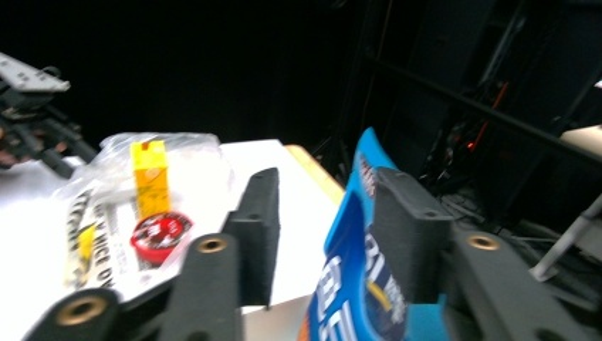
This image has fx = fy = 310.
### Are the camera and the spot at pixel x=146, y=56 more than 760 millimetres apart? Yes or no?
Yes

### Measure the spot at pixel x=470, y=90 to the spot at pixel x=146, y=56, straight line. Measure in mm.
1723 millimetres

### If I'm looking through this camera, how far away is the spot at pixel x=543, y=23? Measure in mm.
1572 millimetres

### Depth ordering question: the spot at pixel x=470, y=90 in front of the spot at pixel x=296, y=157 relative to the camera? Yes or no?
No

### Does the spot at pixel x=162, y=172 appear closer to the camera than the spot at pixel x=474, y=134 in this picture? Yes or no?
Yes

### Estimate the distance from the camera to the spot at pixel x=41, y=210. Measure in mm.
432 millimetres

